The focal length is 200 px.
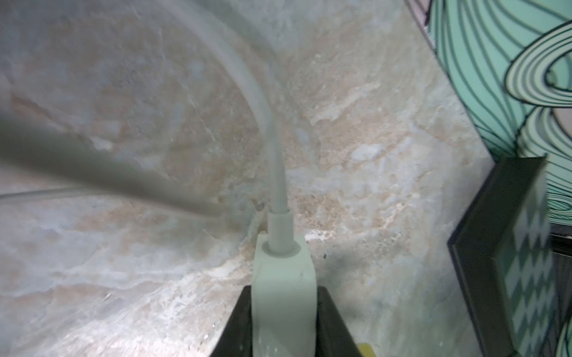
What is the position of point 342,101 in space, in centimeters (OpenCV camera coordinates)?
(4.6, -5.7, 15.2)

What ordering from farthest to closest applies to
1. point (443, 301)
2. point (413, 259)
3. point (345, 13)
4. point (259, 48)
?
point (443, 301) > point (413, 259) > point (345, 13) > point (259, 48)

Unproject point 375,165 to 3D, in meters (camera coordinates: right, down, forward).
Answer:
(0.081, -0.014, 0.175)

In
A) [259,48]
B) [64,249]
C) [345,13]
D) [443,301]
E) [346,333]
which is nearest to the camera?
[346,333]

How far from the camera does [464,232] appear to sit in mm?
248

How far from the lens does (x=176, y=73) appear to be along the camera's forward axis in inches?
4.01

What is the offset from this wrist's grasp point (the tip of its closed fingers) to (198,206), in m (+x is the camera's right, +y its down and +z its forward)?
(-0.047, -0.037, 0.017)

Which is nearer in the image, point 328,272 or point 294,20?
point 294,20

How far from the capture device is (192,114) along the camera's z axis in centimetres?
10.7

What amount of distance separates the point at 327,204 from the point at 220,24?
126mm

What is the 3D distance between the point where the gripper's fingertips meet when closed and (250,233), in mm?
43

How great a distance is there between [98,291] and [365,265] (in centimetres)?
18.6

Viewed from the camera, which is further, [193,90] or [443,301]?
[443,301]

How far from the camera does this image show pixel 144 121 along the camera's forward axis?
0.098 metres

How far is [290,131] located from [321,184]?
4.3 centimetres

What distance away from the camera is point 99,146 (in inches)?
3.57

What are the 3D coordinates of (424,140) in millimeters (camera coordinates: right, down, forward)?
(147, -40, 207)

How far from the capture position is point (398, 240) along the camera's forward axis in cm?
20.1

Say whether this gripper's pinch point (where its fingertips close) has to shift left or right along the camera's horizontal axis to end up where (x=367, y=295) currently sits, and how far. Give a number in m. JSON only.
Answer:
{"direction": "right", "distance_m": 0.079}

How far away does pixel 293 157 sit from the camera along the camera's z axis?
13.7cm

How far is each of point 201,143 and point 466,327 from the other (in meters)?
0.435

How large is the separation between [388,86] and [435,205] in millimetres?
141

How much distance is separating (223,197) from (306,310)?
0.234ft

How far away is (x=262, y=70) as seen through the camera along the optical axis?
0.122 metres

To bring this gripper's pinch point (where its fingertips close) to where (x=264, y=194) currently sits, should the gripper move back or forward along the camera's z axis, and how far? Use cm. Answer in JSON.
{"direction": "forward", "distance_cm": 3.5}

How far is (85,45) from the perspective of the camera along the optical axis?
0.282 ft

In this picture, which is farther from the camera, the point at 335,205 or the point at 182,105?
the point at 335,205
